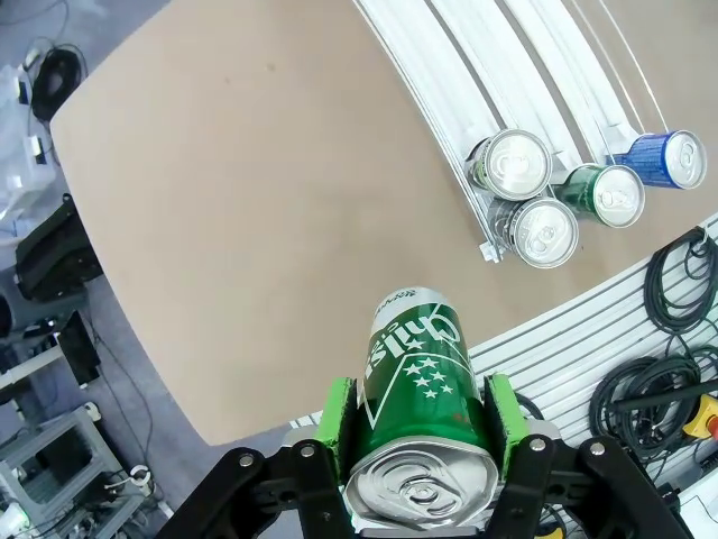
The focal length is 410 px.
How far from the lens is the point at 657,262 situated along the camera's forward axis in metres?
0.52

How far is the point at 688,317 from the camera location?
0.54m

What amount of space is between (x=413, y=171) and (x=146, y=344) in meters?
0.44

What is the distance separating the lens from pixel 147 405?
5.469 ft

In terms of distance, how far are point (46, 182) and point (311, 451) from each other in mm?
2070

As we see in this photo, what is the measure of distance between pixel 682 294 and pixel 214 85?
78.0cm

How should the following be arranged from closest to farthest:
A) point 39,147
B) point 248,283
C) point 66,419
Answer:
point 248,283, point 39,147, point 66,419

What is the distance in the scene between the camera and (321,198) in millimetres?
455

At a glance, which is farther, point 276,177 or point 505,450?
point 276,177

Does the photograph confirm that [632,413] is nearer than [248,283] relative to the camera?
No

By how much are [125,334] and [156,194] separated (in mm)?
1410

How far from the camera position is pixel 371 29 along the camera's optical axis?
0.40 metres

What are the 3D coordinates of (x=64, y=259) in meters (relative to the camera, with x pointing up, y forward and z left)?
(0.059, 1.304, 1.150)

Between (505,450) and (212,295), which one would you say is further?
(212,295)

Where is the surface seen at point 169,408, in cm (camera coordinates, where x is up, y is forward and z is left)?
(-60.3, 164.7, 85.4)

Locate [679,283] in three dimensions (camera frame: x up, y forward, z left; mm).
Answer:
(-14, 532, -539)

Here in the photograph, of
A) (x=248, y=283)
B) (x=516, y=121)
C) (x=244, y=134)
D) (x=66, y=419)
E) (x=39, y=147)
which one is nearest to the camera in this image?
(x=516, y=121)

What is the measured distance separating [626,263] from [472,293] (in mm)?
199

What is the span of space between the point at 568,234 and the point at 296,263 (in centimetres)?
30.3

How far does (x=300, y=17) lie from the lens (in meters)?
0.41

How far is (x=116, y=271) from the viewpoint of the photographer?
1.697 feet

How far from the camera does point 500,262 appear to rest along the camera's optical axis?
1.446 feet

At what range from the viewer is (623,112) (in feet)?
1.22
